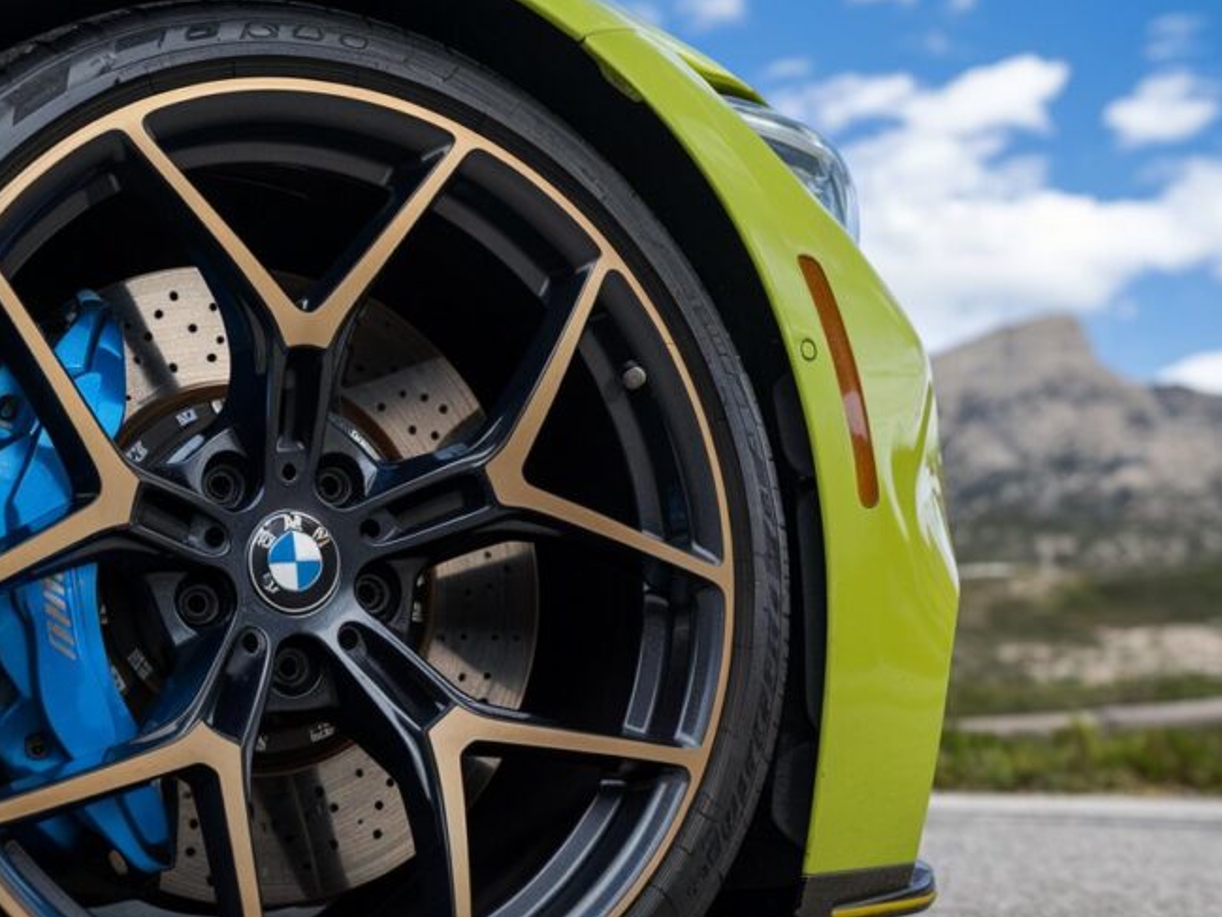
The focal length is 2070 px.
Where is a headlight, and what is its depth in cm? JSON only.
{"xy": [808, 160], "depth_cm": 132.7}
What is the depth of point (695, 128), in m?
1.213
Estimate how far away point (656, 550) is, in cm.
116.4
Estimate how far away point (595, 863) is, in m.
1.154
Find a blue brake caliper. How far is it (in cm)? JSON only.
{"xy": [51, 614], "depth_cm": 108.5}
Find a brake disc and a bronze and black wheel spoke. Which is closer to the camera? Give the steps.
Brake disc: pixel (452, 609), depth ~ 131.1 cm
Bronze and black wheel spoke: pixel (236, 823), depth ~ 105.0 cm
Compare the depths: 105.0 < 131.1
Closer to the camera: bronze and black wheel spoke
